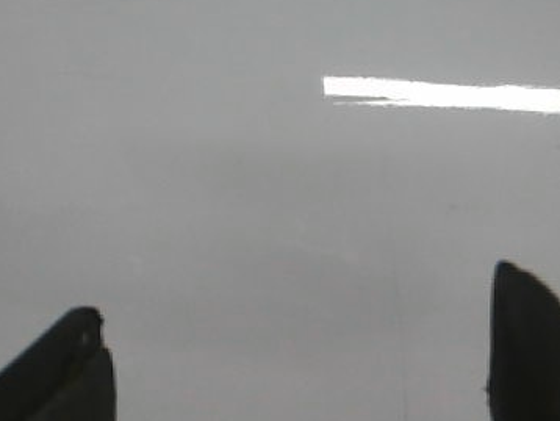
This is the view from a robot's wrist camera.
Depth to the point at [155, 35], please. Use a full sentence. The depth of the point at [155, 35] is 36.8 centimeters.
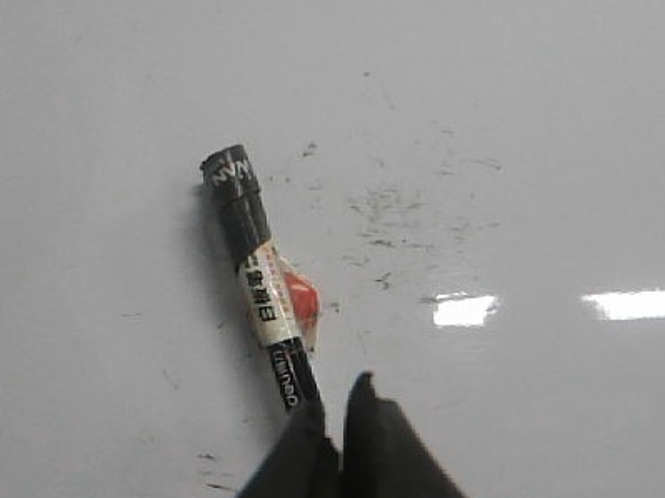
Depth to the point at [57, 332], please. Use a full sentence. The depth of the point at [57, 332] is 34.7 centimeters.
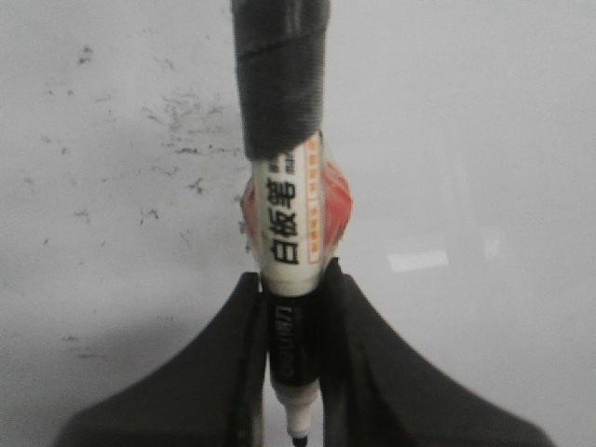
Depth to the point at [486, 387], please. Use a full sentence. The depth of the point at [486, 387] is 26.8 centimeters.
